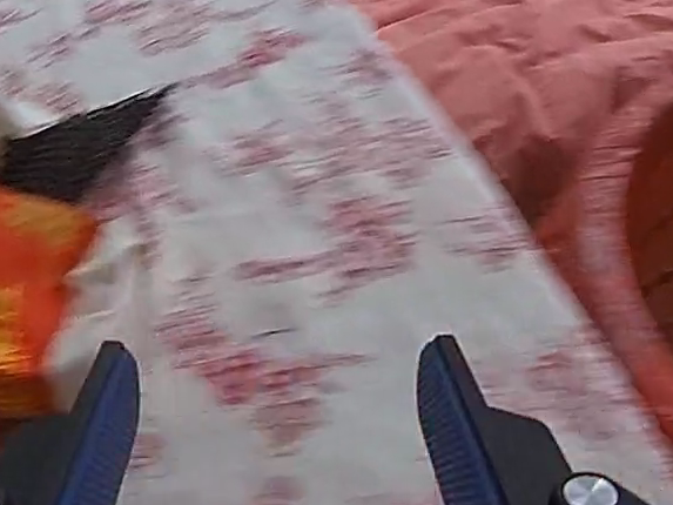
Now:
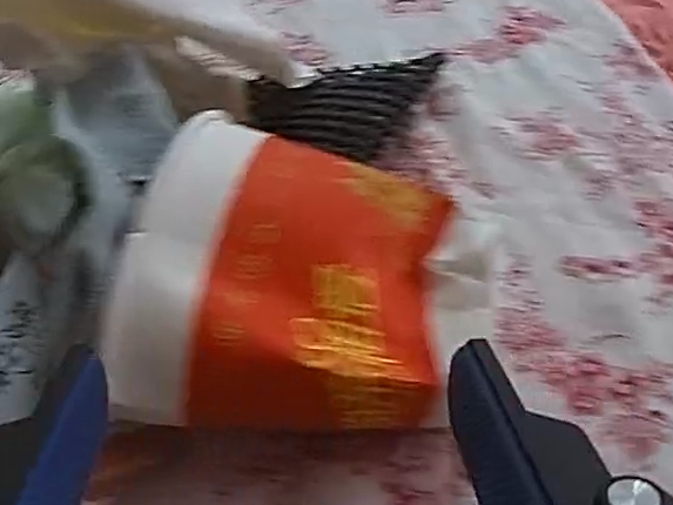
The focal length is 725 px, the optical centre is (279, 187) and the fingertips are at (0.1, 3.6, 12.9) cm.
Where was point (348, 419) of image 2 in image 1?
out of view
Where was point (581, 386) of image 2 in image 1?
[235, 379]
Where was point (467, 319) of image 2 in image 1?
[104, 322]
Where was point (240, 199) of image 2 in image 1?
out of view
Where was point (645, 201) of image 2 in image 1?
[342, 201]
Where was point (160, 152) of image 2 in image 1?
out of view
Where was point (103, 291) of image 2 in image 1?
out of view
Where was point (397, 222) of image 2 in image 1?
[49, 244]
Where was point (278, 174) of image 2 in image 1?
out of view
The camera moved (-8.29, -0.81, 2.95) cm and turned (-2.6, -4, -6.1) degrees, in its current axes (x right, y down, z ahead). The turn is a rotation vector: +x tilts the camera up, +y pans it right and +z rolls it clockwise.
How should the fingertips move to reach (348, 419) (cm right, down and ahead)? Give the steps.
Same point in image 1: out of view, so can't triangulate
Estimated depth ≈ 15.0 cm
Right of the camera ≈ 1.5 cm
Down from the camera ≈ 5.0 cm
From the fingertips = (right, down, depth) - fingertips = (1.5, 5.0, 15.0) - (0.1, 3.6, 12.9) = (1.4, 1.4, 2.1) cm
Between the fingers? no
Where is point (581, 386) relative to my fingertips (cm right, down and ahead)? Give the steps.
Same point in image 1: (235, 379)
Lens distortion: too large to triangulate
Estimated depth ≈ 17.3 cm
Right of the camera ≈ 7.9 cm
Down from the camera ≈ 5.2 cm
From the fingertips = (right, down, depth) - fingertips = (7.9, 5.2, 17.3) - (0.1, 3.6, 12.9) = (7.8, 1.6, 4.4) cm
Between the fingers? no
